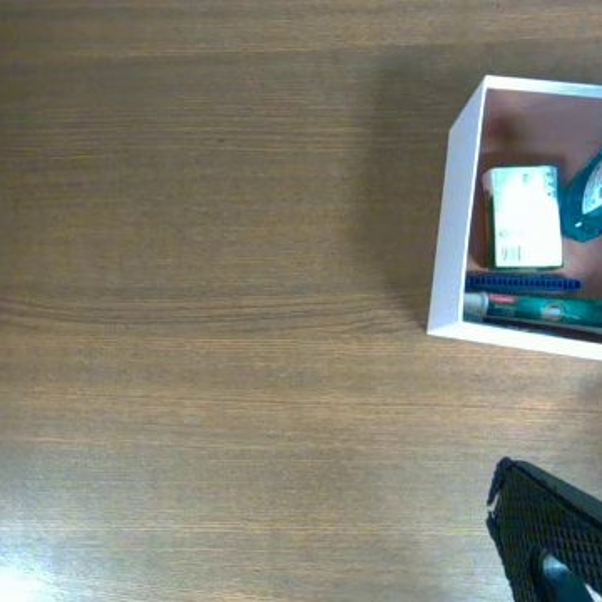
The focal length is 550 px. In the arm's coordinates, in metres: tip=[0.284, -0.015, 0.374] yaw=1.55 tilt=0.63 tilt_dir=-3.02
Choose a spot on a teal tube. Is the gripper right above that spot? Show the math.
Teal tube: at (545, 313)
Spot straight below the gripper: (284, 415)
Gap right in the image: about 0.216 m
Gap up in the image: about 0.086 m
Image right, in the arm's axes = (cos(yaw), sin(yaw)) = (cos(1.55), sin(1.55)) = (0.021, 1.000)
Image up, in the arm's axes = (-sin(yaw), cos(yaw)) = (-1.000, 0.021)
Move = gap right * image right + gap up * image up = 0.216 * (0.021, 1.000) + 0.086 * (-1.000, 0.021) = (-0.081, 0.218) m
Target = tip + move = (0.284, -0.015) + (-0.081, 0.218) = (0.203, 0.203) m
Length of the move = sqrt((-0.081)^2 + 0.218^2) = 0.233 m
Lined up (within 0.02 m)? 0.233 >= 0.02, so no
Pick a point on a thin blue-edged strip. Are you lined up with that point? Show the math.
Thin blue-edged strip: at (522, 285)
Spot straight below the gripper: (284, 415)
Gap right in the image: about 0.205 m
Gap up in the image: about 0.112 m
Image right, in the arm's axes = (cos(yaw), sin(yaw)) = (cos(1.55), sin(1.55)) = (0.021, 1.000)
Image up, in the arm's axes = (-sin(yaw), cos(yaw)) = (-1.000, 0.021)
Move = gap right * image right + gap up * image up = 0.205 * (0.021, 1.000) + 0.112 * (-1.000, 0.021) = (-0.108, 0.207) m
Target = tip + move = (0.284, -0.015) + (-0.108, 0.207) = (0.176, 0.192) m
Length of the move = sqrt((-0.108)^2 + 0.207^2) = 0.233 m
Lined up (within 0.02 m)? 0.233 >= 0.02, so no
